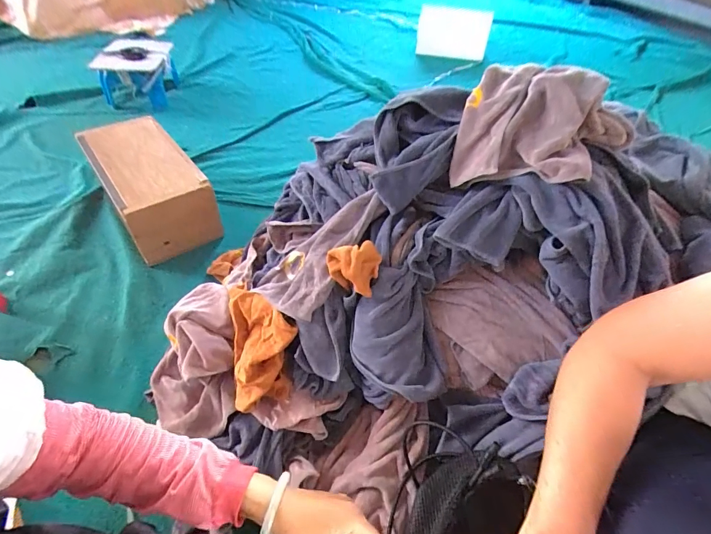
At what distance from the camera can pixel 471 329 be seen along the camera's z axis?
0.50 meters

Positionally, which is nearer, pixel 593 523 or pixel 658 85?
pixel 593 523

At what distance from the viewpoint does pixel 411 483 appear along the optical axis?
1.638ft

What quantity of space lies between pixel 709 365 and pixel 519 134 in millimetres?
314

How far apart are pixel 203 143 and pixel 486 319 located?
1.19m

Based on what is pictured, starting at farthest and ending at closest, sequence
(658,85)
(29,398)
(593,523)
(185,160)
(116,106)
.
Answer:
(658,85)
(116,106)
(185,160)
(593,523)
(29,398)

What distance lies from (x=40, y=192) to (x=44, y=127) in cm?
35.8

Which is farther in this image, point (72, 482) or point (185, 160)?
point (185, 160)

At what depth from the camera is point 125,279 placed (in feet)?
2.82

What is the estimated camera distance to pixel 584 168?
16.40 inches

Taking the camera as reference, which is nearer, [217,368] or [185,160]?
[217,368]

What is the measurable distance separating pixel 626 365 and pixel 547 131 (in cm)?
28.6

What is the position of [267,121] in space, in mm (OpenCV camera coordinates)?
(-343, -566, 1416)

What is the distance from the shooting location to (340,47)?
1.95 m

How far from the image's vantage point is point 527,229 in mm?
464

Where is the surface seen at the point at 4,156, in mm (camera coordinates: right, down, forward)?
(-1093, -344, 1128)

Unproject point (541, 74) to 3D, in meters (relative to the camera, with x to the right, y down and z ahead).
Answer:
(0.248, -0.256, 0.485)

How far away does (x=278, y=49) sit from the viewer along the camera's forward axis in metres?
2.04

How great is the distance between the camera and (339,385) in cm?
55.1

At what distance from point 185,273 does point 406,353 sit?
628mm

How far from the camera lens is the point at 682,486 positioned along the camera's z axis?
1.100 feet

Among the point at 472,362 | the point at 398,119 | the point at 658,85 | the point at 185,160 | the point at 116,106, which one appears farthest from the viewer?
the point at 658,85

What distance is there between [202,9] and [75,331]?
2.24m
